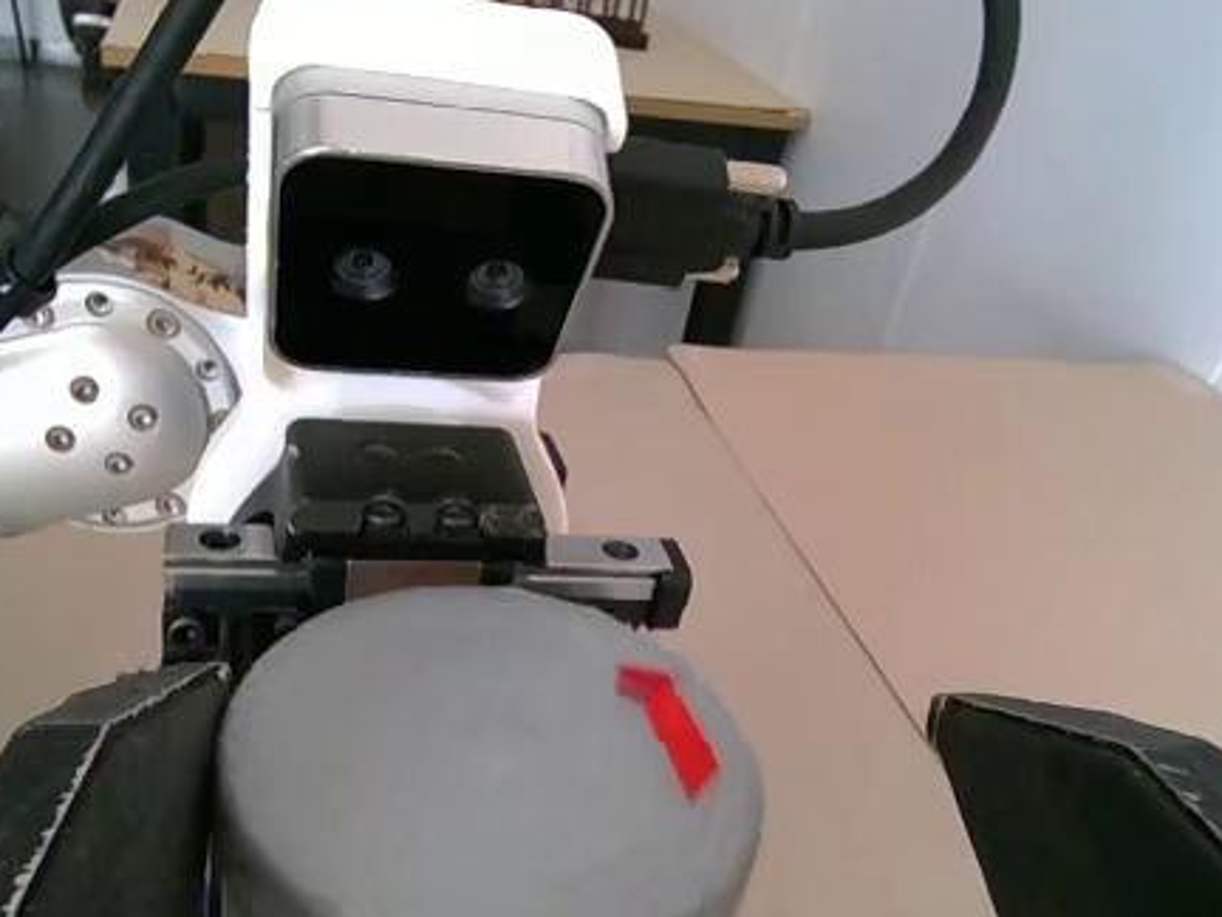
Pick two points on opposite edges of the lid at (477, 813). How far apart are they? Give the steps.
Actual size ≈ 4.3 cm
Edge pixels: (224, 813), (759, 813)
Apparent size = 759 − 224 = 535 px
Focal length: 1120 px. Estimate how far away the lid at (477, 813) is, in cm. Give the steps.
Depth = focal length × actual size ÷ apparent size = 1120 × 4.3 ÷ 535 = 9.0 cm
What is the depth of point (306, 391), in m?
0.162
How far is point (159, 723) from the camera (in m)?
0.078
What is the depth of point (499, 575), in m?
0.145
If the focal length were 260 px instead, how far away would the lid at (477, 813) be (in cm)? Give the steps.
Depth = focal length × actual size ÷ apparent size = 260 × 4.3 ÷ 535 = 2.1 cm
